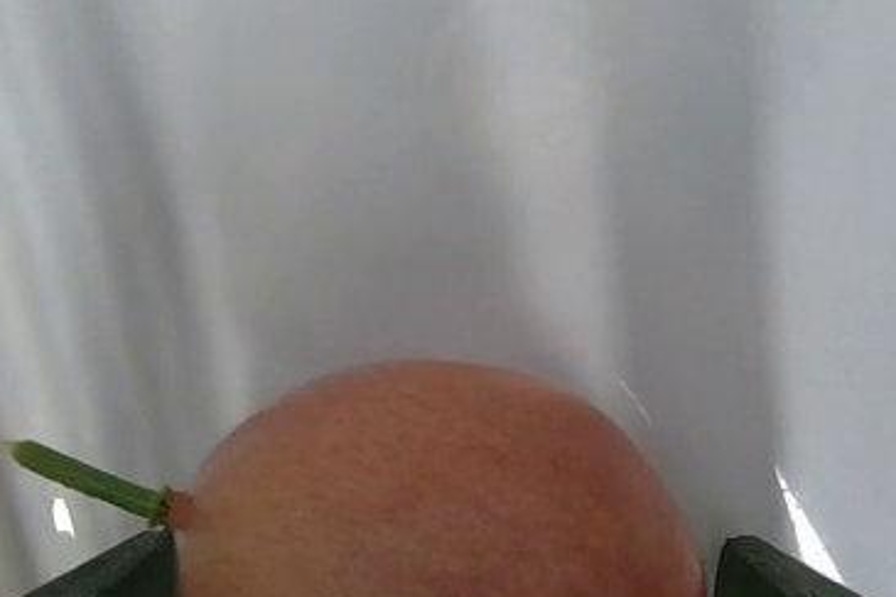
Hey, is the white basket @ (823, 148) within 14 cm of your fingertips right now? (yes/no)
Yes.

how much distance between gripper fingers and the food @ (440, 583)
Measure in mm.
34

